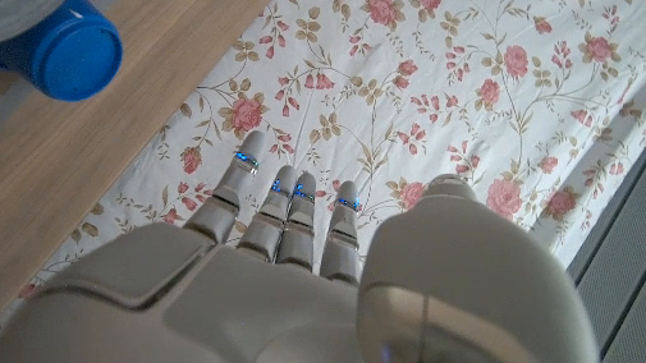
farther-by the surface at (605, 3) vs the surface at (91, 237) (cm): 22
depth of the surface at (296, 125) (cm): 55
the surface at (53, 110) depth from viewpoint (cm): 26
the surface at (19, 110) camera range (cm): 23
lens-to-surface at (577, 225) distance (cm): 66
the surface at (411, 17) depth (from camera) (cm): 60
